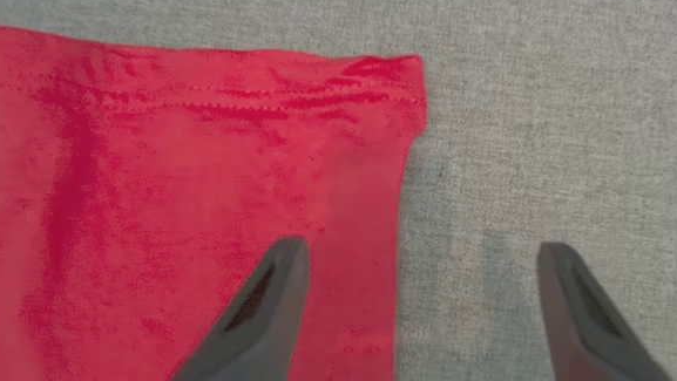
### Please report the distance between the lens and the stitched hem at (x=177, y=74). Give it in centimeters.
17 cm

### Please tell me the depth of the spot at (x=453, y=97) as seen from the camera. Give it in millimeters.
167 mm

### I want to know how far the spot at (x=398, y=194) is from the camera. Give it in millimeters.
160 mm

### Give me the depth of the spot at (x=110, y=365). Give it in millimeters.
156 mm

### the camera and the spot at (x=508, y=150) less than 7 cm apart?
no

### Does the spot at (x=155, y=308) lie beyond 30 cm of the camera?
no

